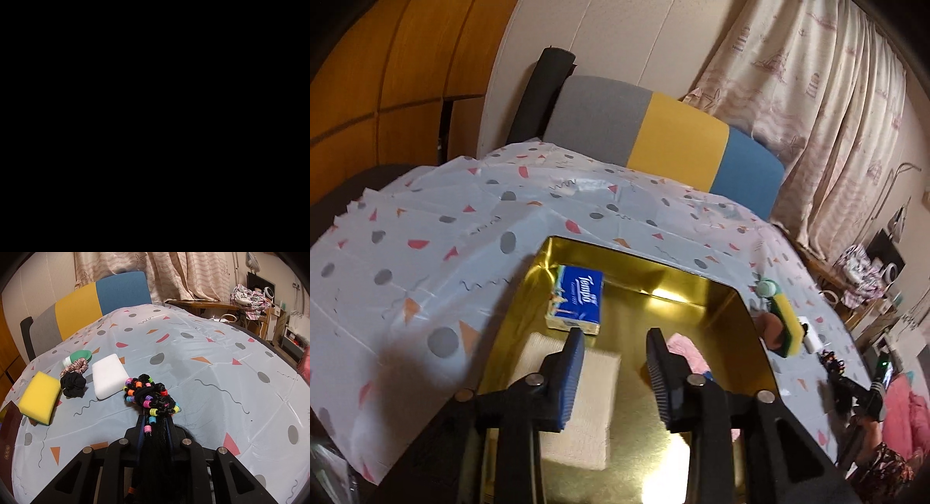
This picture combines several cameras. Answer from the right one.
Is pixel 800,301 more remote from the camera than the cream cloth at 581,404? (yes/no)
yes
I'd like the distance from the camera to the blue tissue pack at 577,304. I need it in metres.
0.234
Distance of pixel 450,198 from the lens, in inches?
13.7
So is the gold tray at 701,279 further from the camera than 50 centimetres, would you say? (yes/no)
no
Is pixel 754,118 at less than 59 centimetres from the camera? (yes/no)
no
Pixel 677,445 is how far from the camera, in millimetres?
176
